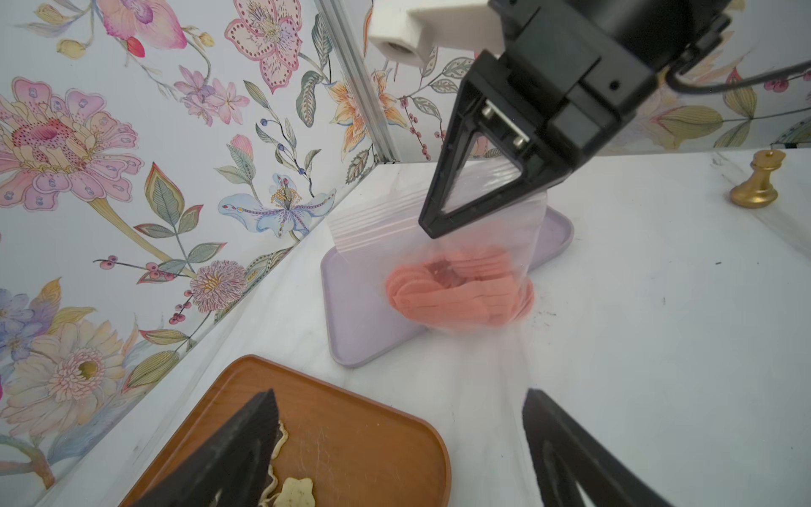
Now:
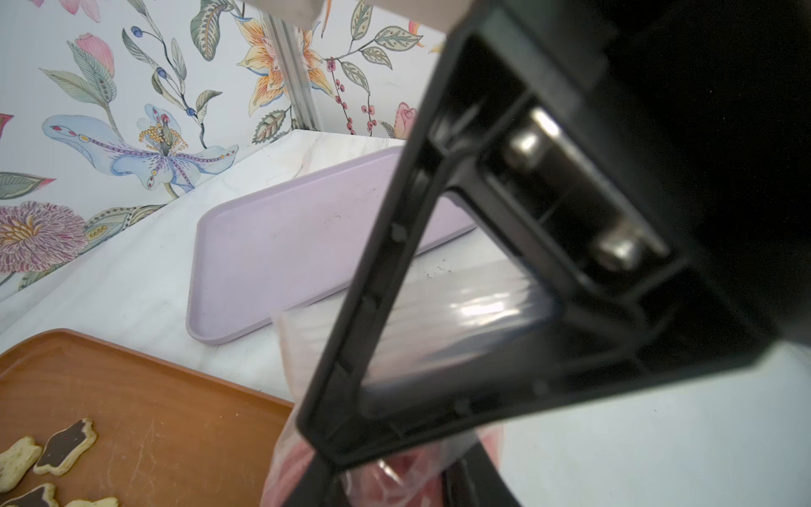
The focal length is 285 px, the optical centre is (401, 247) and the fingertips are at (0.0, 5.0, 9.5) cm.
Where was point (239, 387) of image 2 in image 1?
[376, 403]
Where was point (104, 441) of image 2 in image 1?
[293, 437]
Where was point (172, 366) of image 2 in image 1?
[326, 384]
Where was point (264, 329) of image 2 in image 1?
[386, 354]
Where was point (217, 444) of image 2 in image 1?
[368, 447]
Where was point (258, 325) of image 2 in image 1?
[382, 351]
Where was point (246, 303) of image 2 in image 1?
[369, 332]
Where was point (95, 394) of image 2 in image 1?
[280, 403]
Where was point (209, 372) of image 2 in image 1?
[352, 390]
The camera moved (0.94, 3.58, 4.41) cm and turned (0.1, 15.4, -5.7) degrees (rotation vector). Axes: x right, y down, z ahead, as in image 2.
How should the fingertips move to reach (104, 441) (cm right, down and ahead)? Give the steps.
Match in image 1: (293, 437)
Lens distortion: small
Corrected for the turn = (293, 437) rotated by (-0.1, -15.4, 5.7) degrees = (169, 452)
Parallax in x = 169 - 104 = 65 px
Pixels from centre = 169 - 401 = -232 px
Depth = (focal length · move right - pixels from centre · move ahead) / parallax = (285 · 0.94 - (-232) · 4.41) / 65 = (267.9 - (-1023.12)) / 65 = 1291.02 / 65 = 19.9 cm
Right of the camera ≈ -20.8 cm
Down from the camera ≈ 12.8 cm
Offset = (right, down, depth) - fingertips = (-20.8, 12.8, 19.9) - (0.0, 5.0, 9.5) = (-20.8, 7.8, 10.4) cm
Between the fingers? no
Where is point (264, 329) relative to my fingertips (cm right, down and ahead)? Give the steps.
Match in image 1: (386, 354)
Lens distortion: small
Corrected for the turn = (386, 354) rotated by (-0.1, -15.4, 5.7) degrees = (295, 355)
Parallax in x = 295 - 264 = 31 px
Pixels from centre = 295 - 401 = -106 px
Depth = (focal length · move right - pixels from centre · move ahead) / parallax = (285 · 0.94 - (-106) · 4.41) / 31 = (267.9 - (-467.46)) / 31 = 735.36 / 31 = 23.7 cm
Right of the camera ≈ -11.4 cm
Down from the camera ≈ 6.4 cm
Offset = (right, down, depth) - fingertips = (-11.4, 6.4, 23.7) - (0.0, 5.0, 9.5) = (-11.4, 1.4, 14.2) cm
Between the fingers? no
